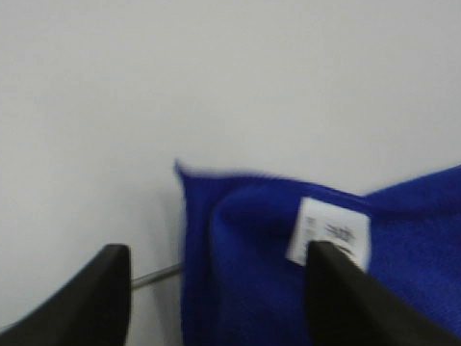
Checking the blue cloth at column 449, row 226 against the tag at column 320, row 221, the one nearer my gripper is the tag.
